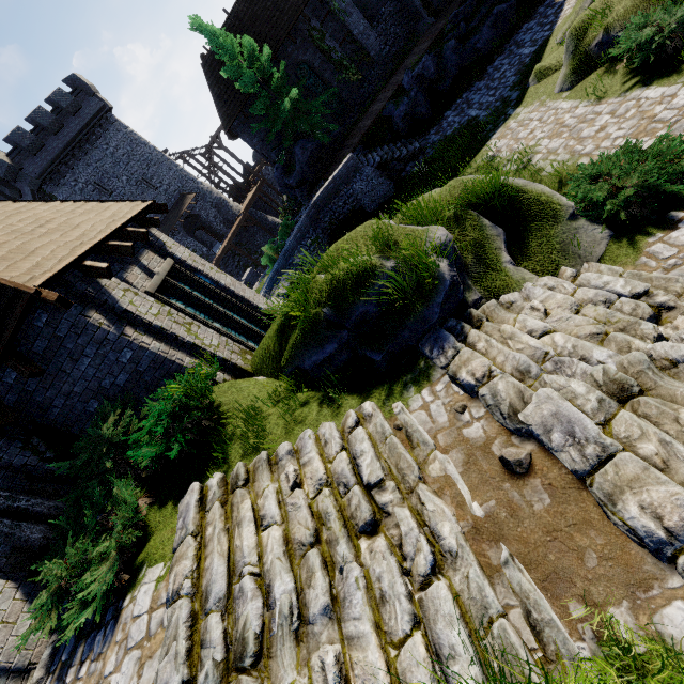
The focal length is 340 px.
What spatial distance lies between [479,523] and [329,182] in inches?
665

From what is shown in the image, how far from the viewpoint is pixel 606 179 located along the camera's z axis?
6309 millimetres

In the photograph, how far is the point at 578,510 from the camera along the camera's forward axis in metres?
3.11

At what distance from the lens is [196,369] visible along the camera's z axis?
6.36 meters

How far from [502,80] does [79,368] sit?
58.8ft

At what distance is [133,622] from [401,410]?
13.9 feet

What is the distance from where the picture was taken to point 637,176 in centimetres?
581

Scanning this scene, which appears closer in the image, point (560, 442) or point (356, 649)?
point (356, 649)

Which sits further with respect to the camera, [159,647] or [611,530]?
[159,647]

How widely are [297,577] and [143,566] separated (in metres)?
2.52

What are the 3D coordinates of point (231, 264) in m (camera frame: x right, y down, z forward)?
(-11.73, -8.22, 36.28)

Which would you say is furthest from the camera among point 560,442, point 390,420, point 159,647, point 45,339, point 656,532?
point 45,339

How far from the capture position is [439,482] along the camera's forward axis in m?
4.10

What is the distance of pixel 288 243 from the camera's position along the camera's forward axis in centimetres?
1727

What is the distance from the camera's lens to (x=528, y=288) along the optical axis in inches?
233

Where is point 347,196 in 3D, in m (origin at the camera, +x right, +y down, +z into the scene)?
(0.30, -7.36, 17.25)

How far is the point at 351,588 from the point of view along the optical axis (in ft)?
11.1

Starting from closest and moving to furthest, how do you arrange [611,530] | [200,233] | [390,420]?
[611,530]
[390,420]
[200,233]

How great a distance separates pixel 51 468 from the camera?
6812mm

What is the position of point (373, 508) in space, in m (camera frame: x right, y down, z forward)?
(0.38, 1.99, 4.09)

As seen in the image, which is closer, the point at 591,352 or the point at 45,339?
the point at 591,352

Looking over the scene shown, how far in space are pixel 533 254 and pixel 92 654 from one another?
9085 mm

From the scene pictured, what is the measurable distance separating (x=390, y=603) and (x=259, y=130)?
2639 centimetres
